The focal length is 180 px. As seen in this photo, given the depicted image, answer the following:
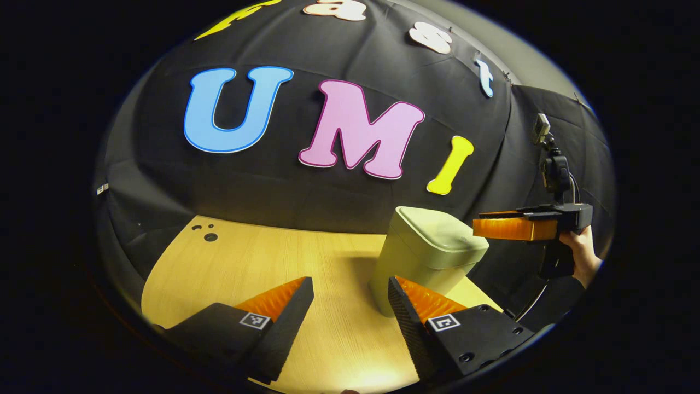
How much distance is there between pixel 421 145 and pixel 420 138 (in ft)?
0.091

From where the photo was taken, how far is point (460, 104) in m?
0.492

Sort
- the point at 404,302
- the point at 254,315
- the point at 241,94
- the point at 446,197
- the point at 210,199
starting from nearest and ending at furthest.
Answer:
the point at 254,315 < the point at 404,302 < the point at 241,94 < the point at 210,199 < the point at 446,197

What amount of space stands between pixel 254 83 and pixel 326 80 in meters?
0.206

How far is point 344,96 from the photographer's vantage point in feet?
1.374

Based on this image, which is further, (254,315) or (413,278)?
(413,278)

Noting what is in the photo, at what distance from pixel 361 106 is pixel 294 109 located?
19.4 centimetres

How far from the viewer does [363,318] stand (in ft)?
1.164

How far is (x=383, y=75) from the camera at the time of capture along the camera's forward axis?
0.403m

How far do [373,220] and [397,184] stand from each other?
0.637 feet

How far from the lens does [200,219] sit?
534 mm

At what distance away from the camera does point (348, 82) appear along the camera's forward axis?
0.395 metres

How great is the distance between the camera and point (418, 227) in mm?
316

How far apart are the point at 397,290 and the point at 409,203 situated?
60.6 centimetres

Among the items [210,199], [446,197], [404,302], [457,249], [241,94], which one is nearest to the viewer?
[404,302]

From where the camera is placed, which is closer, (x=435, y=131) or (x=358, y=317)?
(x=358, y=317)

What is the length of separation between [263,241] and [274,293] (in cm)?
53.9

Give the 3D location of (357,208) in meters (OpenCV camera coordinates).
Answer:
(0.030, 0.027, 0.650)

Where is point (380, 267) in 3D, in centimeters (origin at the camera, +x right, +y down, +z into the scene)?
(8.3, 19.9, 43.6)

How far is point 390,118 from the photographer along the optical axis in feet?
1.570

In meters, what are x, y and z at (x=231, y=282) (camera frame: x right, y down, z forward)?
(-0.320, 0.247, 0.344)

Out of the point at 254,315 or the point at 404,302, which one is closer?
the point at 254,315

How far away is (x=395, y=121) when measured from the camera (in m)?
0.485
